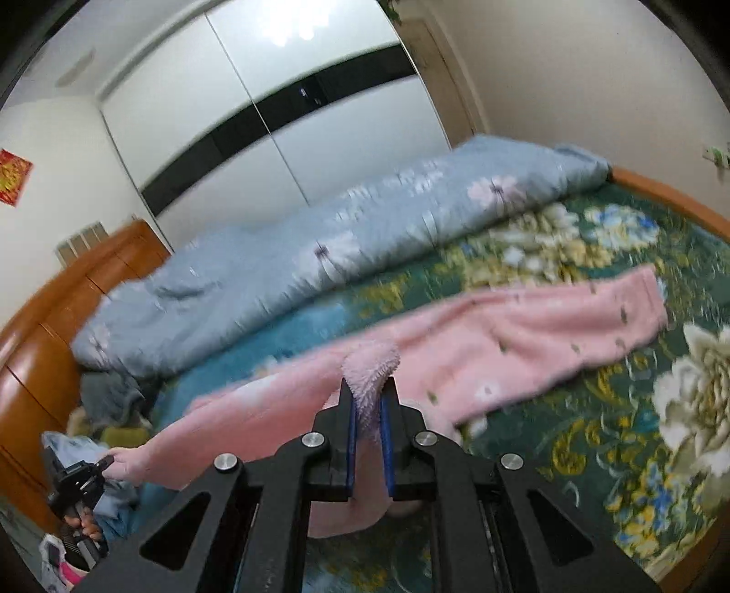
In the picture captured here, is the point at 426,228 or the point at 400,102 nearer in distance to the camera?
the point at 426,228

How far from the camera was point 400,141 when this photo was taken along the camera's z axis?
1.548m

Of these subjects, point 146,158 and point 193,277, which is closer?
point 193,277

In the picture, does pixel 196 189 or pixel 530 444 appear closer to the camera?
pixel 530 444

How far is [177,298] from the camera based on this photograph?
0.944 meters

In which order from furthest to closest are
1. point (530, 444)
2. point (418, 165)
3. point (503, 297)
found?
1. point (418, 165)
2. point (503, 297)
3. point (530, 444)

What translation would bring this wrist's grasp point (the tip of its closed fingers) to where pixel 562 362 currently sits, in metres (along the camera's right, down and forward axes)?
(0.216, 0.016, 0.118)

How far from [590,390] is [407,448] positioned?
287 mm

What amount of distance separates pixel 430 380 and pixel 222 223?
1.845 metres

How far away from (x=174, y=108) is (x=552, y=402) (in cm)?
232.1

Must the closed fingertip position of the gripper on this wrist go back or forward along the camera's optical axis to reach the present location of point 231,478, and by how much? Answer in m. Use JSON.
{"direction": "back", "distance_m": 0.068}

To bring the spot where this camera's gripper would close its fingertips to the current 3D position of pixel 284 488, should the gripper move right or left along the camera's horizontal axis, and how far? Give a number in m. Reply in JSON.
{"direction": "left", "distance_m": 0.021}

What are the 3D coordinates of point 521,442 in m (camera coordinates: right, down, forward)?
(0.163, 0.133, 0.234)

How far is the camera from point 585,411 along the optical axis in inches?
8.47

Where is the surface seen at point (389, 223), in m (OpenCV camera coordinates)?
(0.063, -0.215, 0.641)

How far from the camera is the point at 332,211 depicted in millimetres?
1038

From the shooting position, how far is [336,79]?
1280mm

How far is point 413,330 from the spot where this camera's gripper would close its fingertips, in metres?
0.286

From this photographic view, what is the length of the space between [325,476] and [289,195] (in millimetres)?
1855

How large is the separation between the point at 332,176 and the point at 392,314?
4.782ft

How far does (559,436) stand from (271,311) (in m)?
0.637

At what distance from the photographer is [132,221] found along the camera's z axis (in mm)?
1276

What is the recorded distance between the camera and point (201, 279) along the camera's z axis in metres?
1.034

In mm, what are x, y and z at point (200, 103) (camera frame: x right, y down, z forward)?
(-1071, -1389, 1217)

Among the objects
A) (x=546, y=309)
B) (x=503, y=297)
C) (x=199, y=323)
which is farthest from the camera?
(x=199, y=323)

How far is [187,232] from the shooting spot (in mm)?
1666

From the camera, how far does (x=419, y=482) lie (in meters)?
0.066
